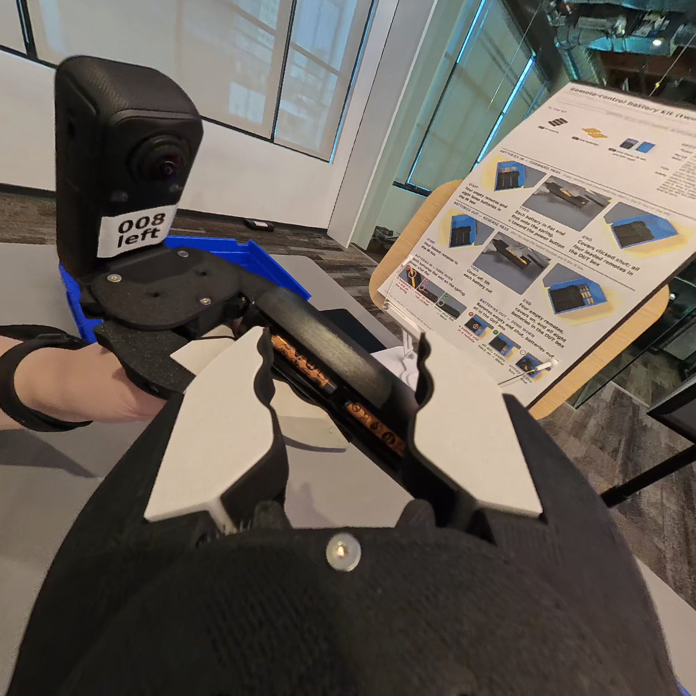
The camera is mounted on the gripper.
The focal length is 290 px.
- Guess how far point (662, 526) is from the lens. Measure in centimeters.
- Point (662, 526) sits about 162.6 cm away.
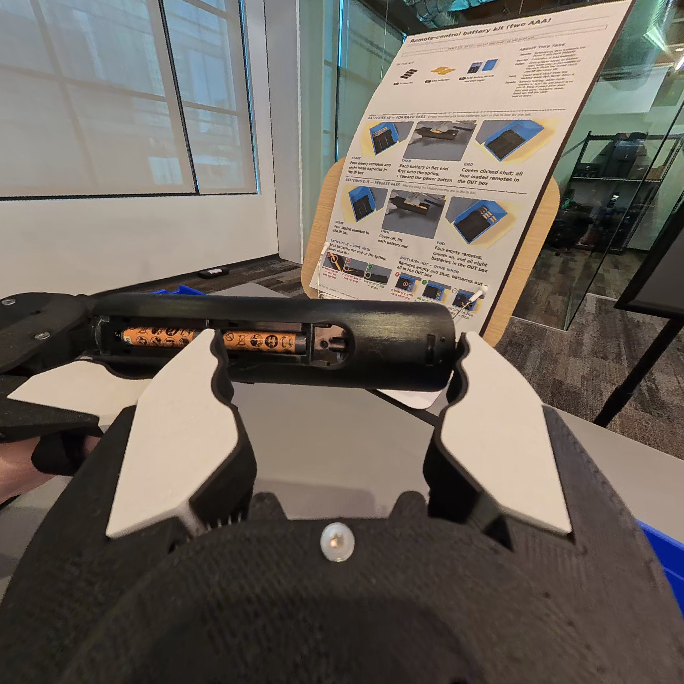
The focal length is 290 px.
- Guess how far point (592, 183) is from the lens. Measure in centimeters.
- Point (592, 183) sits about 409.5 cm away.
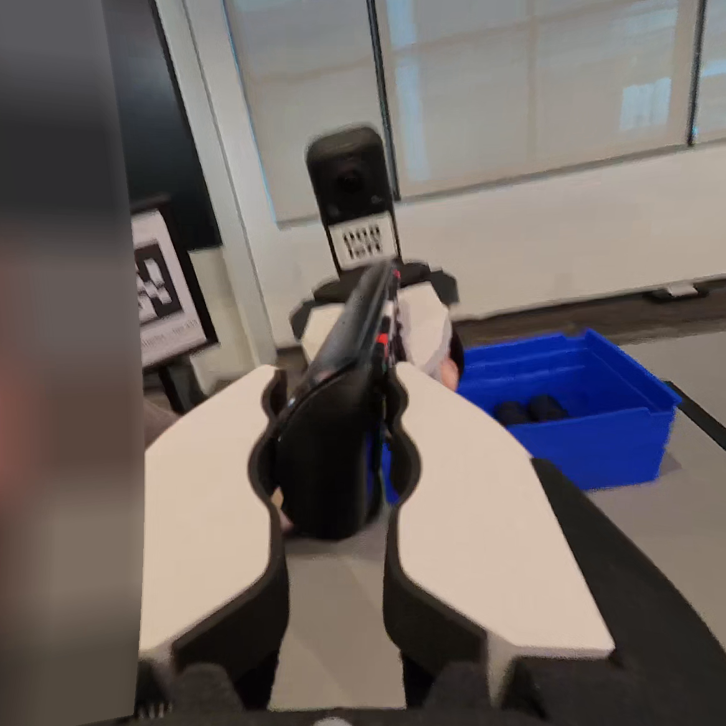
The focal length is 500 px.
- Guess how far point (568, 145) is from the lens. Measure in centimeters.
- Point (568, 145) sits about 286.5 cm away.
